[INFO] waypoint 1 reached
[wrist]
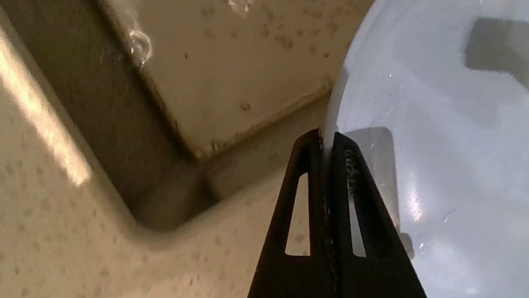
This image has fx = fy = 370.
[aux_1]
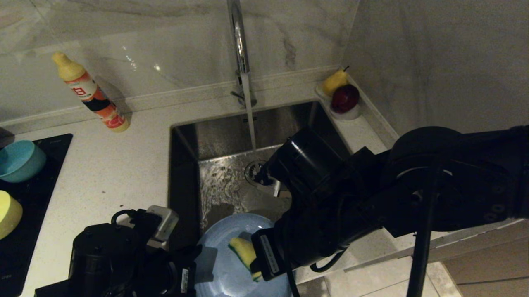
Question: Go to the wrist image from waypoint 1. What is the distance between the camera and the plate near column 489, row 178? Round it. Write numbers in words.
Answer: fifteen centimetres

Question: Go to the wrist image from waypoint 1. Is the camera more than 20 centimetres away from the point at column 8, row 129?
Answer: no

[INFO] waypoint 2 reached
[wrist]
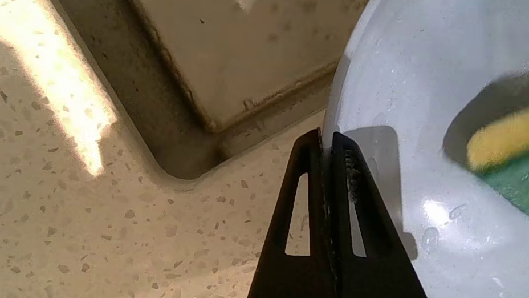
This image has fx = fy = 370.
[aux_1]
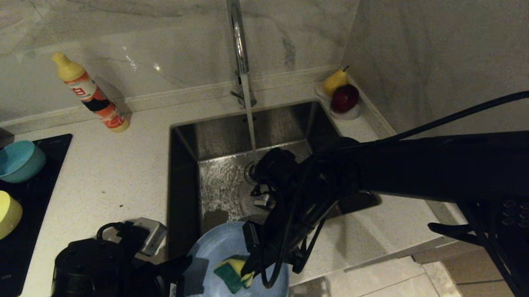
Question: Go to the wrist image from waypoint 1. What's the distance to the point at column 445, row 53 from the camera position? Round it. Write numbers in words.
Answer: fourteen centimetres

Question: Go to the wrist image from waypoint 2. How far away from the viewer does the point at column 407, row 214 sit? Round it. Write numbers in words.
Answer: fourteen centimetres

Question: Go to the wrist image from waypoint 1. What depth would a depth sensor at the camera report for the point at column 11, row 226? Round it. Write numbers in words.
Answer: fifteen centimetres

